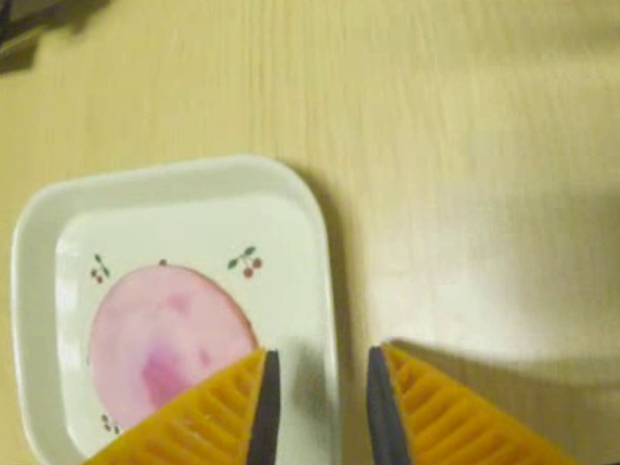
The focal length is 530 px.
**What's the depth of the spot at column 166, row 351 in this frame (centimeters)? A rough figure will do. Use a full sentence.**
From the viewpoint of this photo, the spot at column 166, row 351 is 17 cm away.

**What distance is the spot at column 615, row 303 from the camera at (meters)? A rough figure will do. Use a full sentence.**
The z-distance from the camera to the spot at column 615, row 303 is 0.13 m.

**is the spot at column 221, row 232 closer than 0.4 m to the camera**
yes

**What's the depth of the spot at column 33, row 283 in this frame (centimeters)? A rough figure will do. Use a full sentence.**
Seen from the camera, the spot at column 33, row 283 lies at a depth of 19 cm.

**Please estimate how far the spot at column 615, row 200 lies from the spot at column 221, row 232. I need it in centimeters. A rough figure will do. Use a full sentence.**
The spot at column 615, row 200 and the spot at column 221, row 232 are 13 cm apart.

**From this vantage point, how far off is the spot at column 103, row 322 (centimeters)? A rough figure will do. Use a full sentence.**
From the viewpoint of this photo, the spot at column 103, row 322 is 19 cm away.

